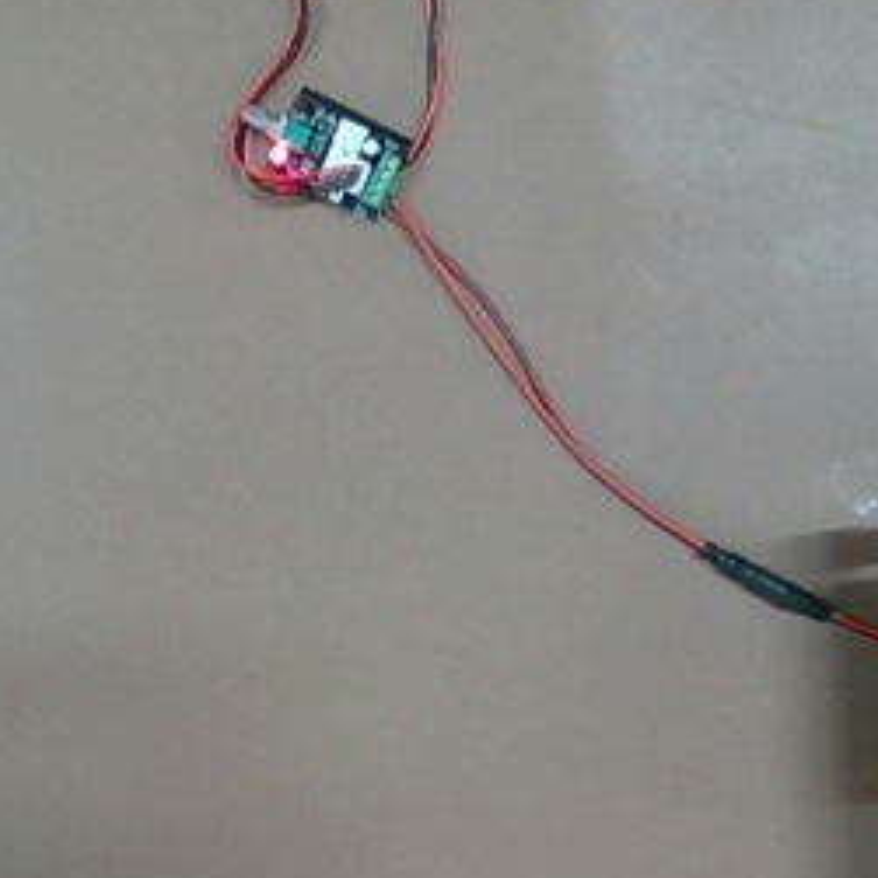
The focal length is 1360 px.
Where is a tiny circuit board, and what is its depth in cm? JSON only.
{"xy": [351, 159], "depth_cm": 53.3}
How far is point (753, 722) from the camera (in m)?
0.575
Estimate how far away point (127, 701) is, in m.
0.583
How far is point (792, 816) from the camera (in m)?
0.581
